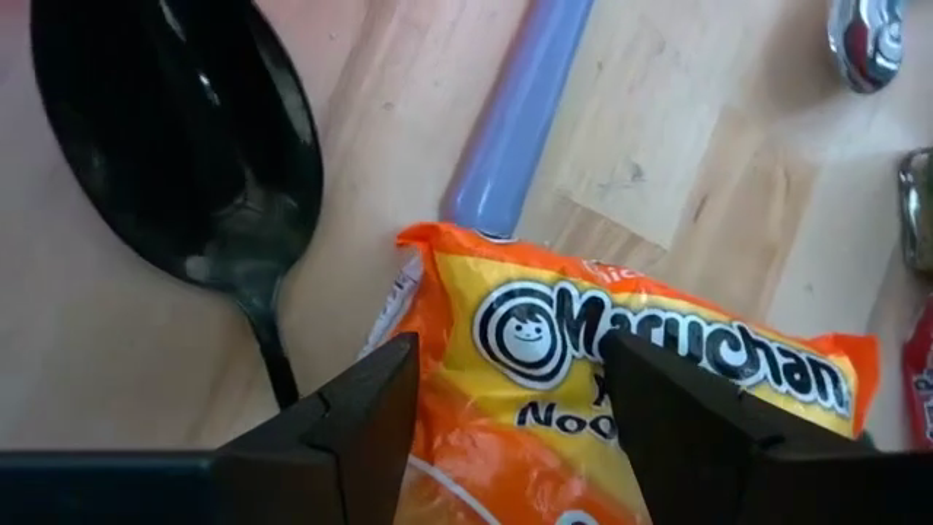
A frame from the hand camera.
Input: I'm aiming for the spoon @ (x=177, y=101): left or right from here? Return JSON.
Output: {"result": "left"}
